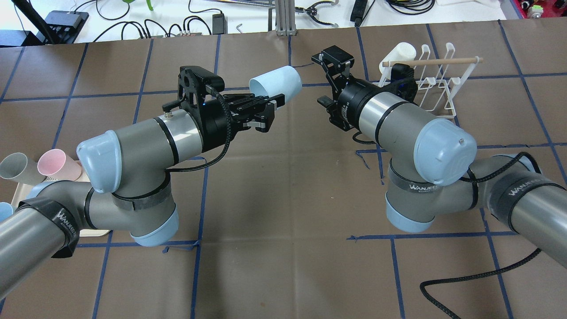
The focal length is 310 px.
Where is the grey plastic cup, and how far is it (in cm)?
(16, 167), 86.1 cm
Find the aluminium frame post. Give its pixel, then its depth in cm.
(285, 25), 102.9 cm
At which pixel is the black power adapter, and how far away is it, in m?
(219, 21), 1.216 m
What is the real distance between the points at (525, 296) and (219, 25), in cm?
126.2
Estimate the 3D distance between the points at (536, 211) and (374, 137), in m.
0.210
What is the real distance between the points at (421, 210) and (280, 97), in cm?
30.4
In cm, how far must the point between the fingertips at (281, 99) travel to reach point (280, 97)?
1.5
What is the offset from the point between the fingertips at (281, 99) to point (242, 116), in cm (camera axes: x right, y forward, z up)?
-6.4, -8.1, -4.4
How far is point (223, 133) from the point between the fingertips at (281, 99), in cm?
15.4
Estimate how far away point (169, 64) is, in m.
1.050
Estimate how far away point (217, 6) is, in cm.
126.4
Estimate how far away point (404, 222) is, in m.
0.478
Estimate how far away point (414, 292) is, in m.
0.720
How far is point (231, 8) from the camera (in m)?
1.252
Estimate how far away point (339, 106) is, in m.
0.511
